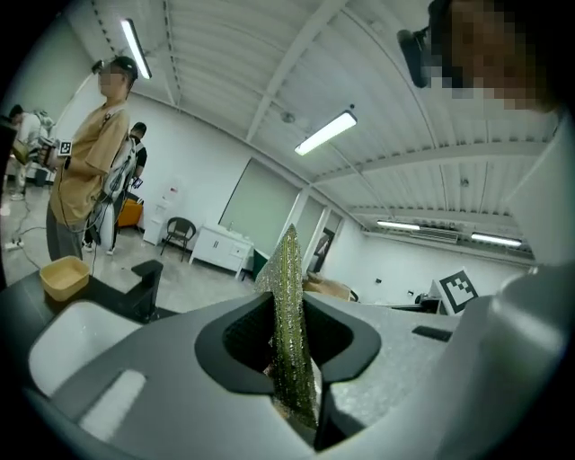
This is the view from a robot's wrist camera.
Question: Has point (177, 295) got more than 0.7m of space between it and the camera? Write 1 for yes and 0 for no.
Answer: 1

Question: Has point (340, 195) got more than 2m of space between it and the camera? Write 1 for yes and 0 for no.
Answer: 1

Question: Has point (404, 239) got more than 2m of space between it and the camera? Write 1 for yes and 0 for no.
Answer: 1

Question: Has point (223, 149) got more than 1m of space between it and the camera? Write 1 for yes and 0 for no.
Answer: 1

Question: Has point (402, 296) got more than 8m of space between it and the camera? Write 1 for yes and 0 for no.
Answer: 0

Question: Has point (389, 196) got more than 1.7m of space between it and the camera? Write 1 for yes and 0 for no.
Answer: 1

